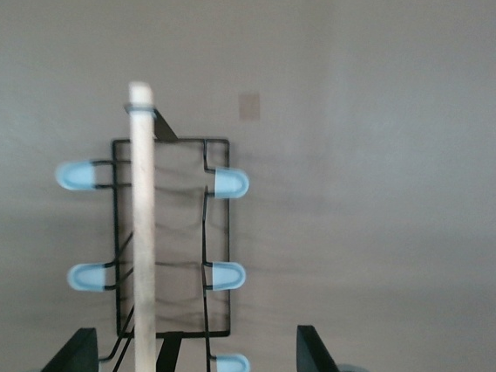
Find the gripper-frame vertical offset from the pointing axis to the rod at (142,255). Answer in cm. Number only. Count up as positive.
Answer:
2.7
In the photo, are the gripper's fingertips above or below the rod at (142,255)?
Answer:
below
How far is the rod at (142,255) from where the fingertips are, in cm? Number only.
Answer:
6.8
